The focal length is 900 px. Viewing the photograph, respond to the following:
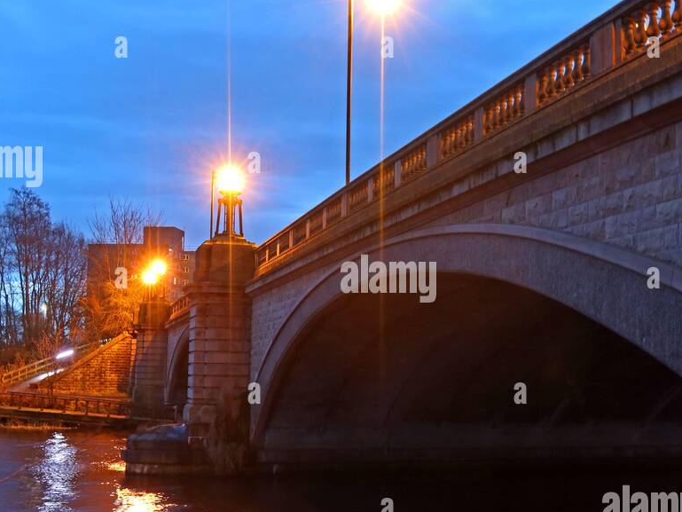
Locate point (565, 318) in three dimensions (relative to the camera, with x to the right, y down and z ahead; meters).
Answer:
(4.32, 1.19, 17.13)

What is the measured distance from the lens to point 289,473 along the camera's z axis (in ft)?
72.2

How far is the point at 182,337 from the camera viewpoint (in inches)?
1364

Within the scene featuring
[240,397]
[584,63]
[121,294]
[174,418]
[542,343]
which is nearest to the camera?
[584,63]

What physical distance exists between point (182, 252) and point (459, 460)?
165 ft

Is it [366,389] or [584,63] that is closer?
[584,63]

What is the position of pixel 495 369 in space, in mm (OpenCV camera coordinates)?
(3720, 2734, 21443)

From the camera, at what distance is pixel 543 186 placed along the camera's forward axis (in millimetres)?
9056

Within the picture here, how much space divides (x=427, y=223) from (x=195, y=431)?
40.6 feet

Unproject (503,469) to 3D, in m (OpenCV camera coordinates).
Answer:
(4.42, 5.83, 24.07)

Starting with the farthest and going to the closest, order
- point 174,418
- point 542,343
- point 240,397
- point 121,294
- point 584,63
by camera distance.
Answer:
point 121,294, point 174,418, point 240,397, point 542,343, point 584,63

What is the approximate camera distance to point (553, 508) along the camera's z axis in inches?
736

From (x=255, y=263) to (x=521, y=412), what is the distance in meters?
8.27

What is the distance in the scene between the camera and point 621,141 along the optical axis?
7.60m

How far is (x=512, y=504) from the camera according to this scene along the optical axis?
1912 cm

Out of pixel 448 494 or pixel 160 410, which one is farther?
pixel 160 410

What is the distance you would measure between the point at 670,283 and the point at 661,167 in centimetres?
99

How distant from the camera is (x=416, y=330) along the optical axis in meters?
18.9

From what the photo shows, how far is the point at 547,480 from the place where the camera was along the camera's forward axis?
22890mm

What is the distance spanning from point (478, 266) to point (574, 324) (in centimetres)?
757

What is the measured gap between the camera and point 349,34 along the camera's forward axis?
22956mm

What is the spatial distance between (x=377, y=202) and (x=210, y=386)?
10.8 metres

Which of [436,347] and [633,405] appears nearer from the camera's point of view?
[436,347]
